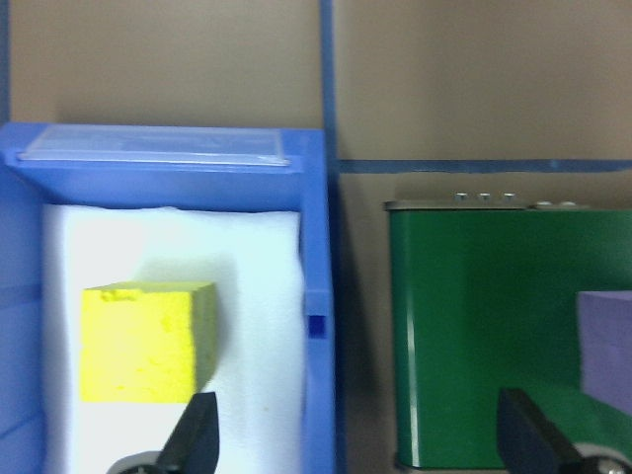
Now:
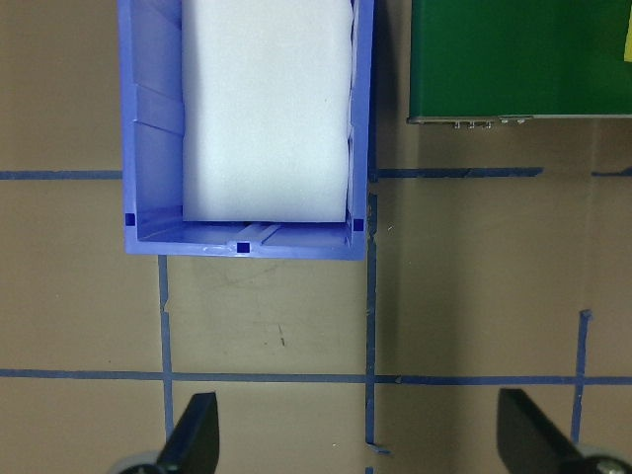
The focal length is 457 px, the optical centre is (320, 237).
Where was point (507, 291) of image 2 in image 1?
out of view
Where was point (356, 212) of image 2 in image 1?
out of view
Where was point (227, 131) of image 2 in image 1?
hidden
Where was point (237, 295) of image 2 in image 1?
out of view
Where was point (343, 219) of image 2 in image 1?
out of view
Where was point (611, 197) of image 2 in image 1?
out of view
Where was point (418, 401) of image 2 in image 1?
out of view
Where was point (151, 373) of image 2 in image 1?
out of view
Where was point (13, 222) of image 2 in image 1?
out of view
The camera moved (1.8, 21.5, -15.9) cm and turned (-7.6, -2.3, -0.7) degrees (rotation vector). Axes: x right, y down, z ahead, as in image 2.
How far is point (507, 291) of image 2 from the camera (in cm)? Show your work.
Match in image 1: out of view, so can't triangulate
Depth by eye ≈ 51.8 cm
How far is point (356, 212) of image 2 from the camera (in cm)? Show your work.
Match in image 1: out of view, so can't triangulate
Depth by eye ≈ 38.1 cm
